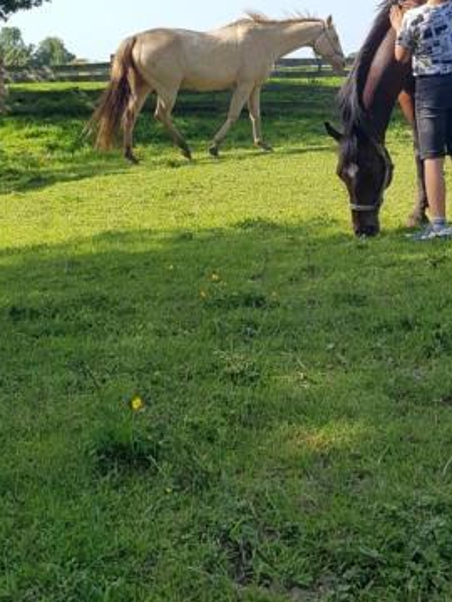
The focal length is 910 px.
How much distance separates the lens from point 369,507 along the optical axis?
134 inches

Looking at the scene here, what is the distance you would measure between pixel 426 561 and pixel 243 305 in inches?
133

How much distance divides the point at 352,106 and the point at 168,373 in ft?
14.0

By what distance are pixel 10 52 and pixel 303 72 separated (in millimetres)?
29299

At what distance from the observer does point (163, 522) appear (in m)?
3.37

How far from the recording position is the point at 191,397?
454cm

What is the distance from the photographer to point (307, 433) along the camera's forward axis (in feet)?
13.3

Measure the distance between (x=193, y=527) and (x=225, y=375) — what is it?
1580mm

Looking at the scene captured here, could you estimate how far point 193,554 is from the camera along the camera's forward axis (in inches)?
125

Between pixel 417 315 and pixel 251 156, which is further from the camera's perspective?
pixel 251 156

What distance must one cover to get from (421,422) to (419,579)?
1.20 meters

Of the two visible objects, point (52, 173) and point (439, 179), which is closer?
point (439, 179)

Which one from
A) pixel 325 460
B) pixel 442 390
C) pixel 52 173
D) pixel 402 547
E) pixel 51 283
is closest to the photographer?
pixel 402 547

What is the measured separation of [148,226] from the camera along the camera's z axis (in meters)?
9.87

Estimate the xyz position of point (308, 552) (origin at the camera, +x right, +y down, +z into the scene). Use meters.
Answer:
(0.27, 0.80, 3.20)

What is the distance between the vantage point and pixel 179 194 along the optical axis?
12088 millimetres

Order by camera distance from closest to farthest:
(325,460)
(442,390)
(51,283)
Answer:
(325,460) < (442,390) < (51,283)

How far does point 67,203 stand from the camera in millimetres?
11966

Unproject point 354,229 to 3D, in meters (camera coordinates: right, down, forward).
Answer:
(1.20, -0.68, 8.58)

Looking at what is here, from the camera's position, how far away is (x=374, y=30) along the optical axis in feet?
27.1

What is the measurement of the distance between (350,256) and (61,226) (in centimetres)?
395

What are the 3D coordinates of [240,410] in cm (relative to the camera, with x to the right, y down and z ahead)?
(7, 48, 434)

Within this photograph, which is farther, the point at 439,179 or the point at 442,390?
the point at 439,179
